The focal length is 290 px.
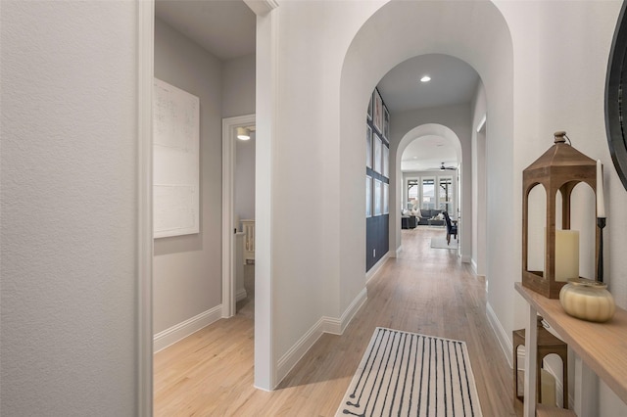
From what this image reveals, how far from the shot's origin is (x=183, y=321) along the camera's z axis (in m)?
2.57

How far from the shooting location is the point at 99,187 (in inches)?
32.7

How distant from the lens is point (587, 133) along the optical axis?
1.35 m

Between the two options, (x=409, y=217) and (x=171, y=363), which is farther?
(x=409, y=217)

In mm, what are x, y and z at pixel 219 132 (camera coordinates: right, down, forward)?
(-944, -766, 2973)

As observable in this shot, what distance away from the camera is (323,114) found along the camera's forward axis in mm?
2529

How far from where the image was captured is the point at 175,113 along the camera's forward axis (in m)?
2.48

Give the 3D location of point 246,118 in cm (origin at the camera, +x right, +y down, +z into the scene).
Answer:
(-65, -87, 287)

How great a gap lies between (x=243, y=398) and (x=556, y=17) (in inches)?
110

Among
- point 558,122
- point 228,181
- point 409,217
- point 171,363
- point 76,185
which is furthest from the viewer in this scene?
point 409,217

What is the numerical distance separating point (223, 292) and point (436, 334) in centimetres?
205

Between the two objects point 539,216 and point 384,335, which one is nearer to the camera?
point 539,216

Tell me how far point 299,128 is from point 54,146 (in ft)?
5.07

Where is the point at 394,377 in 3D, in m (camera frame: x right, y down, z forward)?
(0.51, 1.08, 1.88)

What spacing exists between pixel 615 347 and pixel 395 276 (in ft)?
12.5

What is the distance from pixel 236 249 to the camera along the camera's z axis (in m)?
3.17

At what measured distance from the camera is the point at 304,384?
5.95 feet

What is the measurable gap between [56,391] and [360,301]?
8.97 feet

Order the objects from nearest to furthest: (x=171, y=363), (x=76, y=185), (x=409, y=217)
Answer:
(x=76, y=185) → (x=171, y=363) → (x=409, y=217)

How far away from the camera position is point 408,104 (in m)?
5.57

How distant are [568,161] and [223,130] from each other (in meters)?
2.70

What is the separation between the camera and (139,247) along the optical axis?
3.07 ft

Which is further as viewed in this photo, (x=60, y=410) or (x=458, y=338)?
(x=458, y=338)
